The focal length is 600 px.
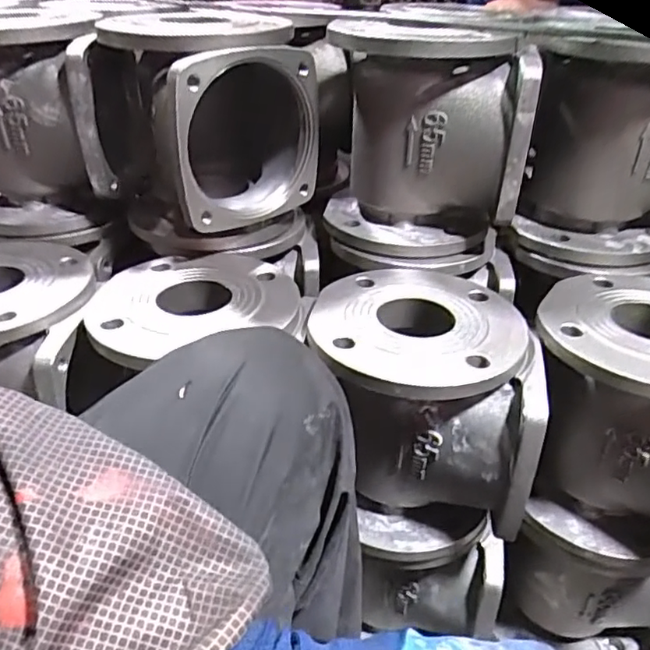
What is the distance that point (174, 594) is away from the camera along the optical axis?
234 millimetres

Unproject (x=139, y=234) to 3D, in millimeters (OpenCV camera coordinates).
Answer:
(-190, -92, 615)

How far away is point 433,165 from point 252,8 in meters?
0.765

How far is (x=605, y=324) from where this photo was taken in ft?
1.605

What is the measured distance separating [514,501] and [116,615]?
12.79 inches

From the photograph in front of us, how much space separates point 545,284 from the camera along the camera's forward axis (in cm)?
57.1

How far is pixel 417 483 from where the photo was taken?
0.512 metres

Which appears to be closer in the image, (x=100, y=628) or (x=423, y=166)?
(x=100, y=628)

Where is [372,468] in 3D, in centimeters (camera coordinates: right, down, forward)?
(4.1, 12.3, 51.3)

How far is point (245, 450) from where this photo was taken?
30.3cm

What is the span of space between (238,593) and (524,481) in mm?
284

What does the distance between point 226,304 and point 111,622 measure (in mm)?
313

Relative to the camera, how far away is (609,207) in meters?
0.574

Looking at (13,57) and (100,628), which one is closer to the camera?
(100,628)

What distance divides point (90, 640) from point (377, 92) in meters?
0.486

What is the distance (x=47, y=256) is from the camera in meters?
0.594

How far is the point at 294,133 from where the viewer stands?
599 mm

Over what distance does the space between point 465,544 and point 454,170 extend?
340mm

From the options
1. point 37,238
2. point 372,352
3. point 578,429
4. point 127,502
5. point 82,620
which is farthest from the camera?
point 37,238

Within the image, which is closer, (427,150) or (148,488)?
(148,488)

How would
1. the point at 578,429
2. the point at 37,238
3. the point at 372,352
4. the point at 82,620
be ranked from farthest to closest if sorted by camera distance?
1. the point at 37,238
2. the point at 578,429
3. the point at 372,352
4. the point at 82,620

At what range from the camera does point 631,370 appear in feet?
1.425

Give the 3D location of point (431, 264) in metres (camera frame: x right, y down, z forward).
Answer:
(0.102, -0.058, 0.575)
